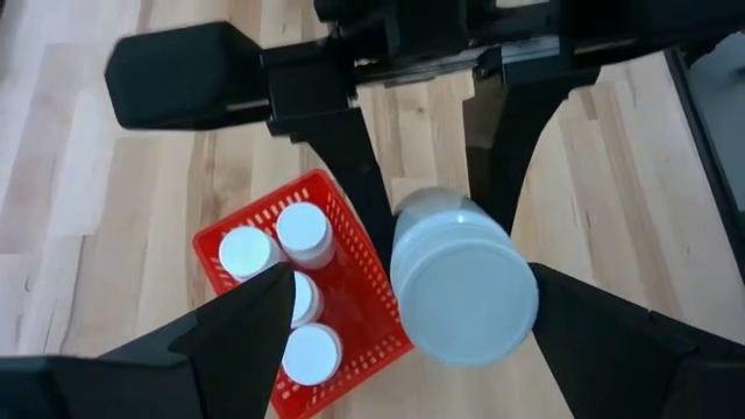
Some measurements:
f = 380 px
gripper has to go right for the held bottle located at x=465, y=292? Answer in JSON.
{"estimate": true}

